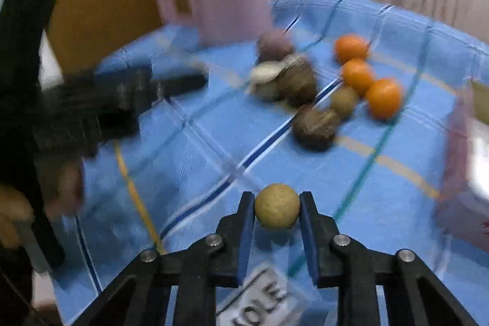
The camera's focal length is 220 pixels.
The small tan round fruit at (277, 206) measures 24 mm across.
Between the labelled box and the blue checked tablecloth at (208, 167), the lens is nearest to the labelled box.
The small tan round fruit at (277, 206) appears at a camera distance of 106 mm.
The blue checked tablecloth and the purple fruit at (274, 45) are 144 mm apart.
